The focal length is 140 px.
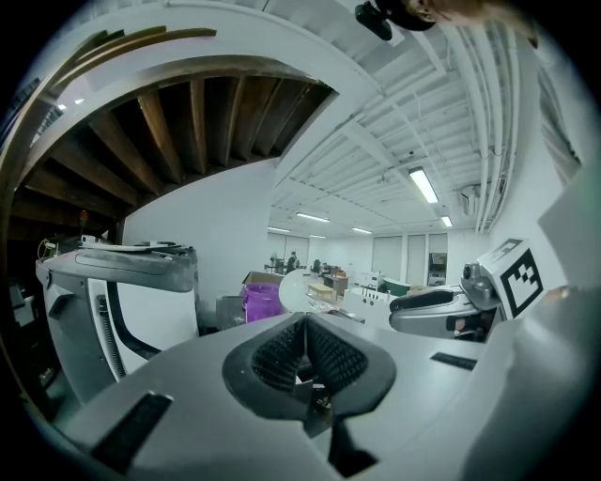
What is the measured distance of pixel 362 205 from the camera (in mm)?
3484

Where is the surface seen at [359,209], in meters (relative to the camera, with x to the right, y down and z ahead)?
(1.574, -0.904, 3.773)

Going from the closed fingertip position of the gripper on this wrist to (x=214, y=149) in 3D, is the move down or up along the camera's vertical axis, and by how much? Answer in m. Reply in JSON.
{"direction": "up", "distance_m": 0.985}

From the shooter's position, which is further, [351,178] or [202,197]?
[351,178]

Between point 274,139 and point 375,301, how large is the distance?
10.862 feet

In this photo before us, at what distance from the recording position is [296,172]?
244.7 cm

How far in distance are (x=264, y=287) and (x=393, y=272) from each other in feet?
18.613

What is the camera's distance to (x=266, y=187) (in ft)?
6.028

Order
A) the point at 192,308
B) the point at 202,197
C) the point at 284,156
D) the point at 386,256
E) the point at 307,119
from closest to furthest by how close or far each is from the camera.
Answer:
the point at 192,308 → the point at 307,119 → the point at 202,197 → the point at 284,156 → the point at 386,256

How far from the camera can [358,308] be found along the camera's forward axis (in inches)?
118.49

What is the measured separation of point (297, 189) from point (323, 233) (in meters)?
3.032

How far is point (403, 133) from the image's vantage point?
1.212 m

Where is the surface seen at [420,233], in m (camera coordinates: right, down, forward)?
(4.347, -0.328, 4.398)

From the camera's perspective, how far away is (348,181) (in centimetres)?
250.9

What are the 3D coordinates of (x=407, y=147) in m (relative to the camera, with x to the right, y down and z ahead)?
(1.349, -1.224, 1.397)

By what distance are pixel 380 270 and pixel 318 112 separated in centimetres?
561.5

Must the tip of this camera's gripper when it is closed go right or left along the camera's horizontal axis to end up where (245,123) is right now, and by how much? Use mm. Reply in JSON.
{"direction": "left", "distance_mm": 522}

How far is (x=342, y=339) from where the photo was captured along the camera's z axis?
0.068 meters

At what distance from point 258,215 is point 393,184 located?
240.1 centimetres

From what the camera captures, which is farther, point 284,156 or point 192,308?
point 284,156

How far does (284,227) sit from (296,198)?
1.740 m

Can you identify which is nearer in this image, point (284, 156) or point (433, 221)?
point (284, 156)

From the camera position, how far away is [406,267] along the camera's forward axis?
4572 millimetres

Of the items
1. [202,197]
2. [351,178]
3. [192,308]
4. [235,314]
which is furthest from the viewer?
[351,178]

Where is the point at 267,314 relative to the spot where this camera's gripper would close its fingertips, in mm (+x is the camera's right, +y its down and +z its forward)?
(-129, 192, 337)

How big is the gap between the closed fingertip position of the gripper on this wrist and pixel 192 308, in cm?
63.2

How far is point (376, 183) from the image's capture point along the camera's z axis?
236.5 centimetres
